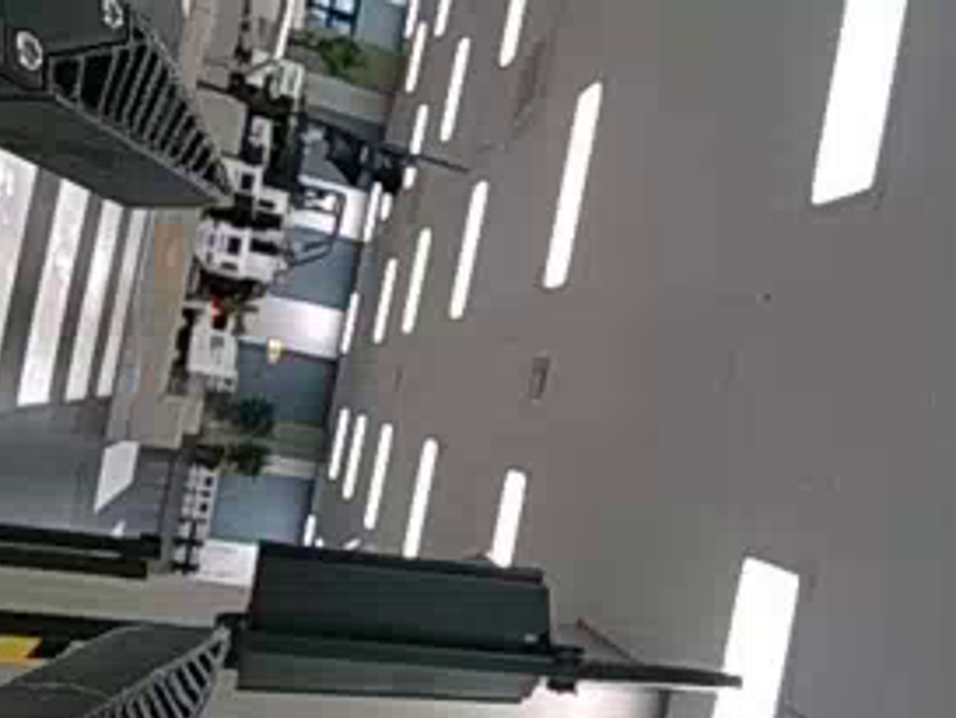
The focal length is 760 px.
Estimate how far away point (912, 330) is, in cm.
199.8
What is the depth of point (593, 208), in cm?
415.5
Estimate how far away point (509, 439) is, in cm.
477.3
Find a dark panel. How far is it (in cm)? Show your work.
Pixel: (393, 621)
Opposite edges: (477, 699), (484, 563)
Span in the image = sqrt((484 - 477)^2 + (699 - 563)^2) = 136 px
Real span ≈ 32.2 cm
Distance from the camera = focal length * real span / span in the image = 760 * 32.2 / 136 = 179.9 cm
